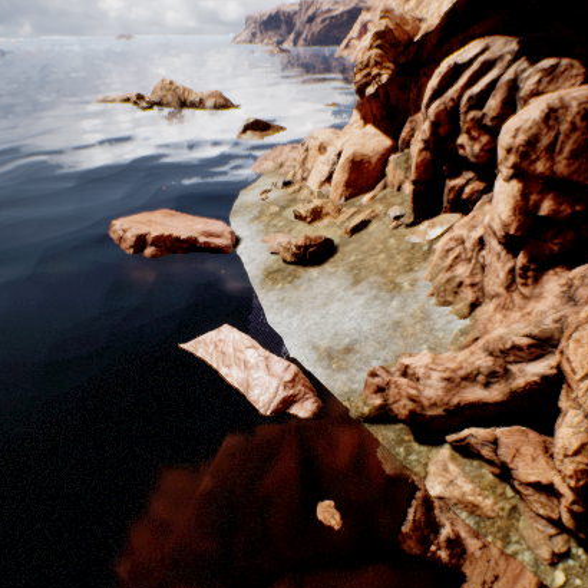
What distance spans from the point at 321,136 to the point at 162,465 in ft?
50.4

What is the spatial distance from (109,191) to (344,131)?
11944mm

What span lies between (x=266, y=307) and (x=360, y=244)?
3408 mm

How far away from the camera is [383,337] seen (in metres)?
10.7

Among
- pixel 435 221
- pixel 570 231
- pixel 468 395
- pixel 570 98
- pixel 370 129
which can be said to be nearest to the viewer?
pixel 570 98

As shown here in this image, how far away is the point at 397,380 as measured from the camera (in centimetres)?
874

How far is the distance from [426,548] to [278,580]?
239 cm

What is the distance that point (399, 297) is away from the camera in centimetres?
1139

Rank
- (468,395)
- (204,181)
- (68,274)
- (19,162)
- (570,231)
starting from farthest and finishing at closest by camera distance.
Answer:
1. (19,162)
2. (204,181)
3. (68,274)
4. (468,395)
5. (570,231)

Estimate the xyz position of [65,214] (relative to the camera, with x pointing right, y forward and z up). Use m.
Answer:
(-10.24, 20.04, 3.50)

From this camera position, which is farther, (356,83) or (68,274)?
(356,83)

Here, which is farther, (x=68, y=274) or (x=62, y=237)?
(x=62, y=237)

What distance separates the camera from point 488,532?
24.3ft

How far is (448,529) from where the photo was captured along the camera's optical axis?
7473 millimetres

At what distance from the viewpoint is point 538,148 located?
7459 mm

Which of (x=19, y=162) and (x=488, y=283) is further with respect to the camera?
(x=19, y=162)

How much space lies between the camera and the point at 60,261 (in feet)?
52.0

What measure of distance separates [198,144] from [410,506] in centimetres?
2992

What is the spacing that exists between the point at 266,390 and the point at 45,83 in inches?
3054

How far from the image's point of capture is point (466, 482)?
7905 millimetres

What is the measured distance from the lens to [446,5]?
4814 cm

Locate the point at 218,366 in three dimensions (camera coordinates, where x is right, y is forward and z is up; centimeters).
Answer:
(-184, 1088, -177)

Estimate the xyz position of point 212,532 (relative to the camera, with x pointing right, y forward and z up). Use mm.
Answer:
(-1334, 7187, -3906)
